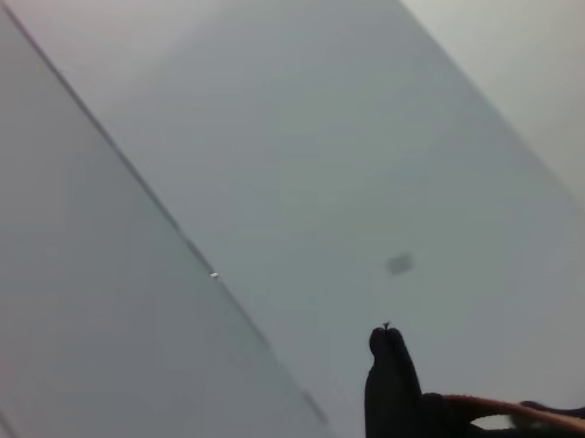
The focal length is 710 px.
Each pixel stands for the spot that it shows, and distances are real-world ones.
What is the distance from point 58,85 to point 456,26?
524 millimetres

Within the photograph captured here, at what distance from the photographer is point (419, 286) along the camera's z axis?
84.6 centimetres

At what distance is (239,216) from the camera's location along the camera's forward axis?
91.2 cm

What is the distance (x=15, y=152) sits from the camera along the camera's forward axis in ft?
2.535

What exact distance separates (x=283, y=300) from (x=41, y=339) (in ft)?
1.126

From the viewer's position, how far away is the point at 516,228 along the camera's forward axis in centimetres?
81.4

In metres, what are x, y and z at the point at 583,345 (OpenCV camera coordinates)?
(0.318, 0.139, 0.797)

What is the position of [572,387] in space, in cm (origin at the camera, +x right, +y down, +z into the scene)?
(30.8, 18.6, 80.0)

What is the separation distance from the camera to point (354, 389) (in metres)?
0.870

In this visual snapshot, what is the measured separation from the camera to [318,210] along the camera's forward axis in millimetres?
881

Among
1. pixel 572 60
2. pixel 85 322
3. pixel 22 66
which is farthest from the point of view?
pixel 22 66

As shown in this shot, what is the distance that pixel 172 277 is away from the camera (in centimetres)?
87.6

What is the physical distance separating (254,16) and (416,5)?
0.672ft

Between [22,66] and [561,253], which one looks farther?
[22,66]

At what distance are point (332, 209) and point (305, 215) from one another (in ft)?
0.115

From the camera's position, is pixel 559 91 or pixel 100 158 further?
pixel 100 158

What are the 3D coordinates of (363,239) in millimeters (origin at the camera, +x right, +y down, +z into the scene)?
(86, 26, 865)

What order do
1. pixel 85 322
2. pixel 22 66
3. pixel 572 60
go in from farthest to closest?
pixel 22 66
pixel 572 60
pixel 85 322

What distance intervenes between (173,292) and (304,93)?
0.965 ft

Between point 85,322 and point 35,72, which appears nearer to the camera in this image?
point 85,322

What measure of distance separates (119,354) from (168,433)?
8.9 centimetres

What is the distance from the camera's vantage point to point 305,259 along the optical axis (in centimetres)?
88.6

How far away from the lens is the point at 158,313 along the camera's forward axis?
788 millimetres
